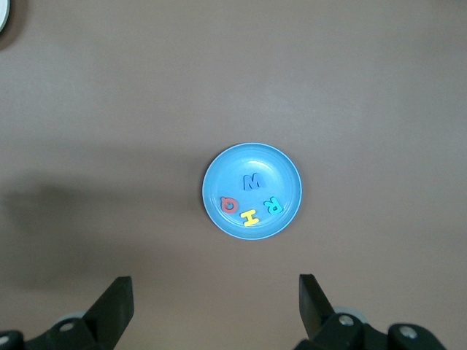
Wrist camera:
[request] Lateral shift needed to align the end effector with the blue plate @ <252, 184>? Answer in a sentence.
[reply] The left/right gap between the gripper fingers and the blue plate @ <252, 184> measures 0.049 meters to the right.
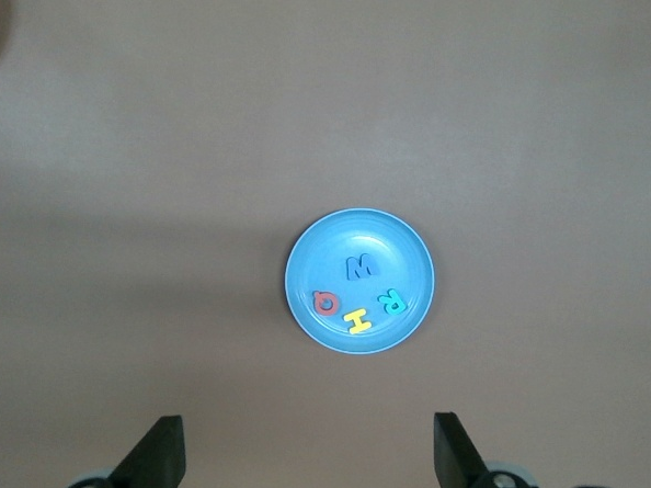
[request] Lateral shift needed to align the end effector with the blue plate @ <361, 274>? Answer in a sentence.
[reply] The left/right gap between the gripper fingers and the blue plate @ <361, 274> measures 0.047 meters to the right.
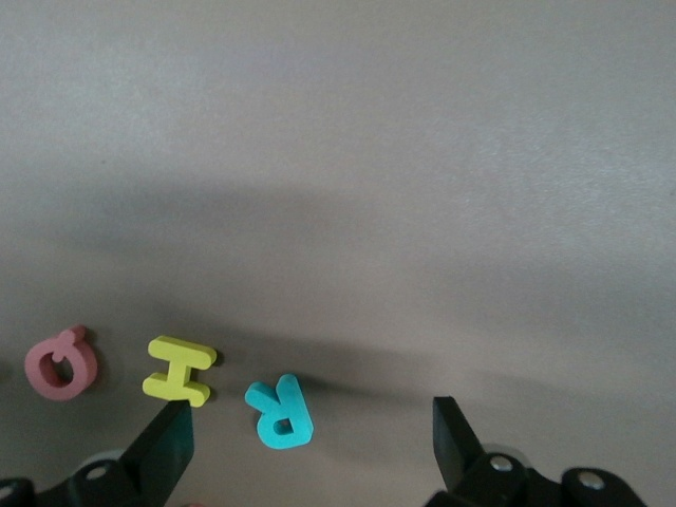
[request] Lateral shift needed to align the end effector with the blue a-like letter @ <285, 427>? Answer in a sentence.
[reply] The left/right gap between the gripper fingers and the blue a-like letter @ <285, 427> measures 0.016 meters to the left.
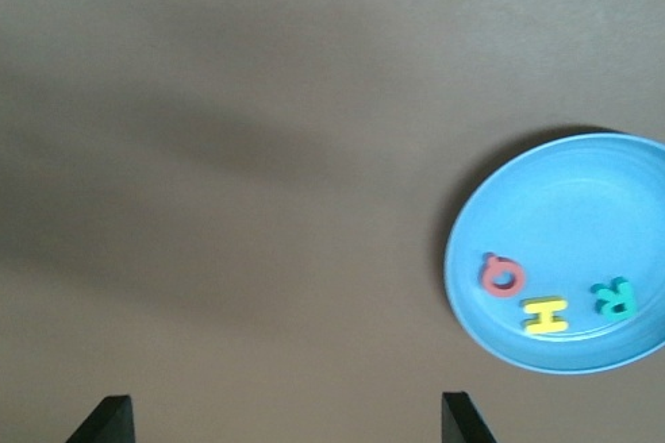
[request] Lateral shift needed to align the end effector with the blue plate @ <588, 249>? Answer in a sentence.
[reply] The left/right gap between the gripper fingers and the blue plate @ <588, 249> measures 0.215 meters to the right.
